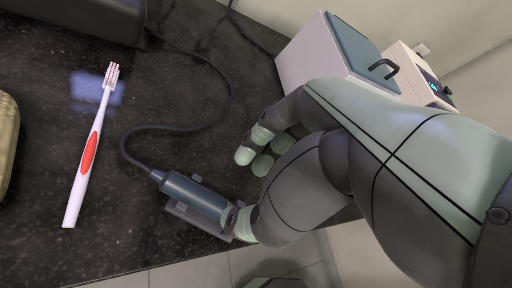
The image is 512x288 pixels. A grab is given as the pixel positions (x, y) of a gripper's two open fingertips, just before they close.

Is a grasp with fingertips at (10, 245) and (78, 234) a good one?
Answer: No

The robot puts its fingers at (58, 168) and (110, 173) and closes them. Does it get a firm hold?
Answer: Yes

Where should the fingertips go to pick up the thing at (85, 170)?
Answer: [[62, 172], [105, 176]]

